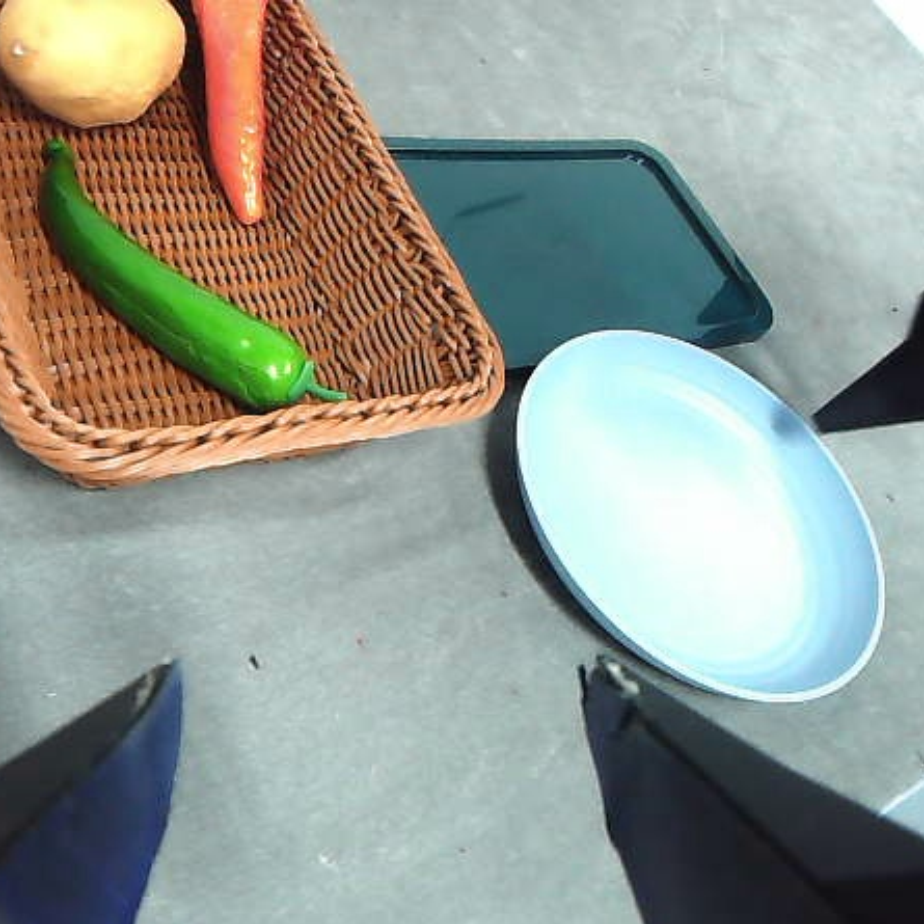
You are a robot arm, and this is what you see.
**From the camera's view, does putting your hand on the left side of the tan potato located at column 90, row 52 and pushing move the tan potato located at column 90, row 52 toward the orange carrot located at column 233, row 94?**
yes

**Scanning the photo from top to bottom, do you reach the tan potato located at column 90, row 52 before the pepper located at column 169, row 308?**
yes

**If a visual-servo error is the orange carrot located at column 233, row 94's pixel position minus the tan potato located at column 90, row 52's, does the x part of that error point right or left?**
right

**Does hugging the left side of the frame give less or more clearance from the pepper located at column 169, row 308 than hugging the right side?**
less

**Is the claim 'the pepper located at column 169, row 308 is not on the right side of the photo' correct?**
yes

